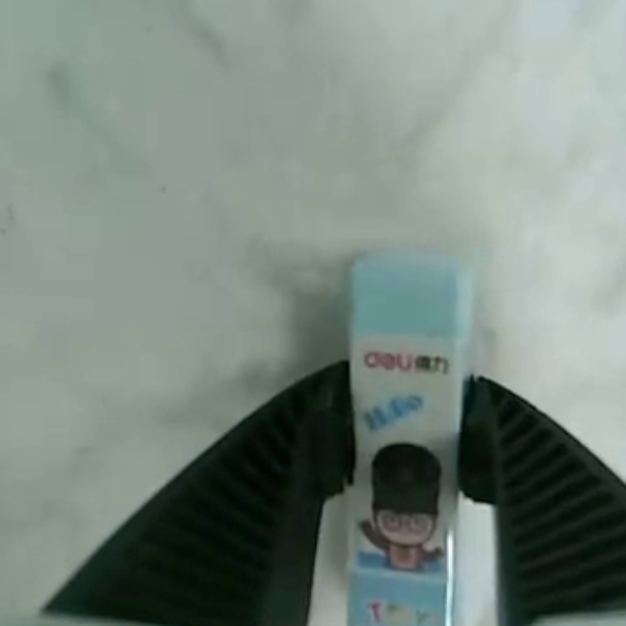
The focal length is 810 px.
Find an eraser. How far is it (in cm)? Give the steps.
Position in the image: (409, 299)
Endpoints: (356, 467), (455, 469)
Apparent size = sqrt((455 - 356)**2 + (469 - 467)**2) = 99 px
Physical size ~ 1.5 cm
Distance = focal length * physical size / apparent size = 810 * 1.5 / 99 = 12.3 cm
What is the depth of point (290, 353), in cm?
12.8
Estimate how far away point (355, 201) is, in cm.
12.5
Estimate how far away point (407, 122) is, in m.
0.12
